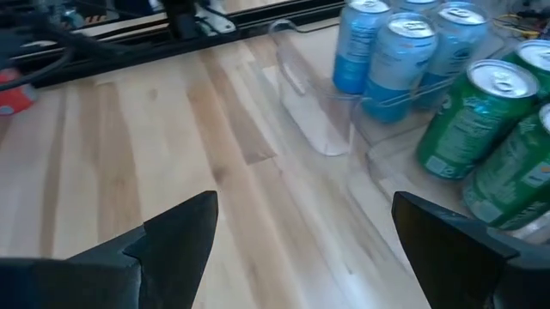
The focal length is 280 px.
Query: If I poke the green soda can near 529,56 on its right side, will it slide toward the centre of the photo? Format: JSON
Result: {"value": "yes"}
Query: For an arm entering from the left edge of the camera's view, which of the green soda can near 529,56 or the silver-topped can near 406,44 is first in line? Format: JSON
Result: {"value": "the silver-topped can"}
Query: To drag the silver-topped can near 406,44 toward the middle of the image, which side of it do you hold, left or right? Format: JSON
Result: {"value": "left"}
